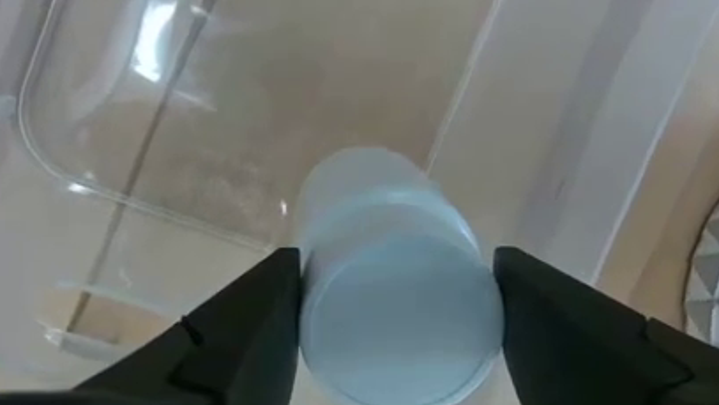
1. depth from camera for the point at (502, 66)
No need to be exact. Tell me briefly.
7 in.
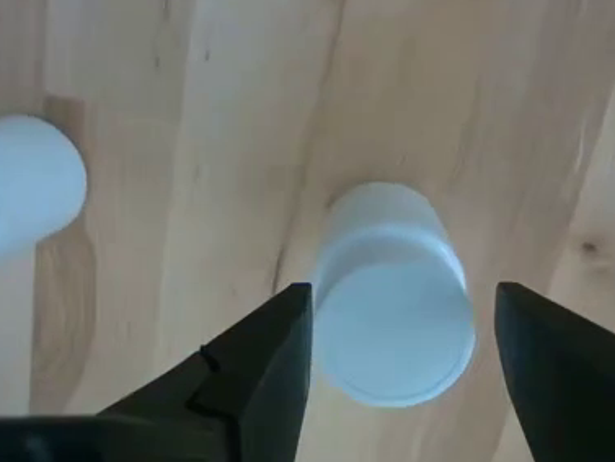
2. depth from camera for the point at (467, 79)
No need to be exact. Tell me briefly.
6 in.
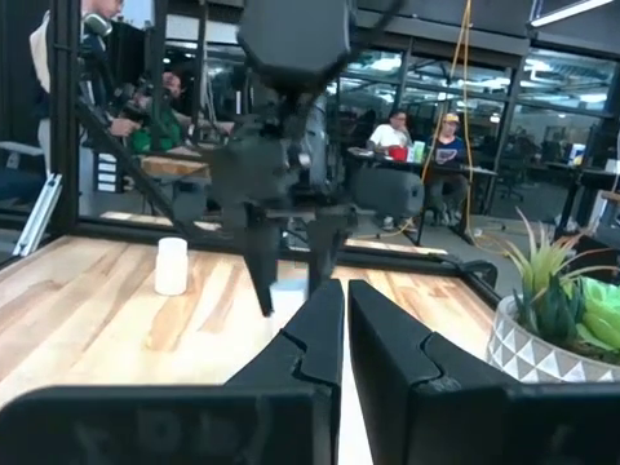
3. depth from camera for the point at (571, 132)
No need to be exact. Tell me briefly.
156 in.
